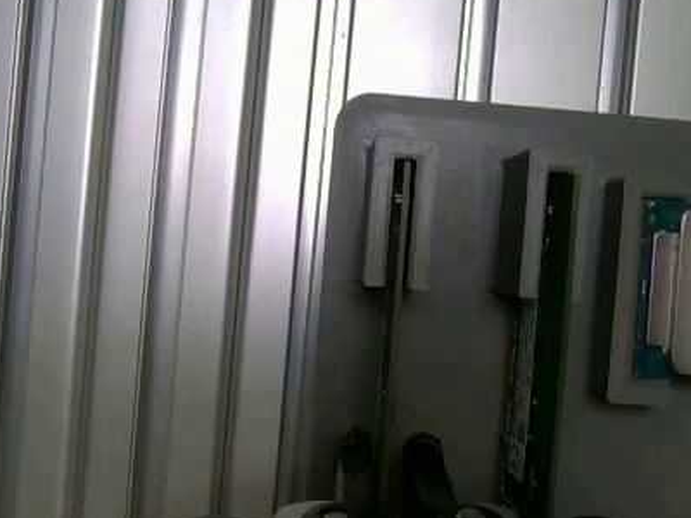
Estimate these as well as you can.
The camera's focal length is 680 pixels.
The actual distance between the surface at (9,373) and the ram at (389,337) is close to 0.107 m.
The actual distance between the surface at (360,339) and the surface at (33,192) is close to 0.099 m.
The actual distance between the surface at (11,214) and the surface at (82,311) is close to 0.033 m.
The actual distance between the surface at (259,38) and the surface at (170,456) is close to 0.118 m.
The z-distance from the camera to the ram at (389,337) is 0.167 m.
The distance from the camera to the surface at (11,214) comes out to 0.185 m.
The distance between the lens and the surface at (259,38) is 0.187 m.
By my estimate, the surface at (33,192) is 0.186 m from the camera.
